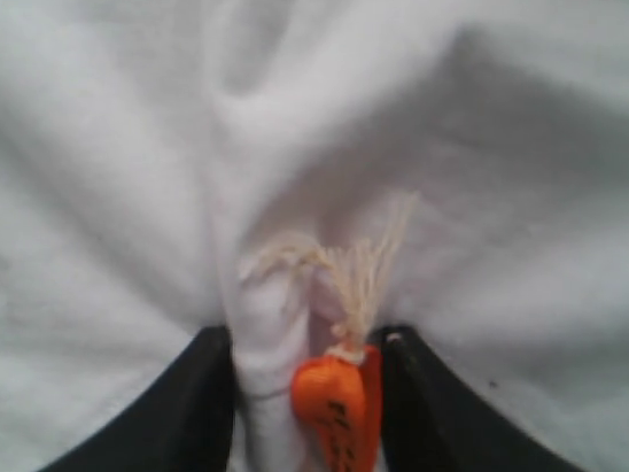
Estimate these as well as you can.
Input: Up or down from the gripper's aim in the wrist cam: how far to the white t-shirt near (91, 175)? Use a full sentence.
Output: In the eye-in-hand camera, the up/down gap between the gripper's aim and the white t-shirt near (91, 175) is 0.042 m up.
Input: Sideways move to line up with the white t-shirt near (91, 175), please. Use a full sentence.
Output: The left-right offset of the white t-shirt near (91, 175) with respect to the end effector is 0.042 m to the left.
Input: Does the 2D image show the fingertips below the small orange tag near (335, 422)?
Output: No.
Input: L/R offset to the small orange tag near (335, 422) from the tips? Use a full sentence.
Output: With respect to the gripper tips, the lateral displacement of the small orange tag near (335, 422) is 0.004 m to the right.
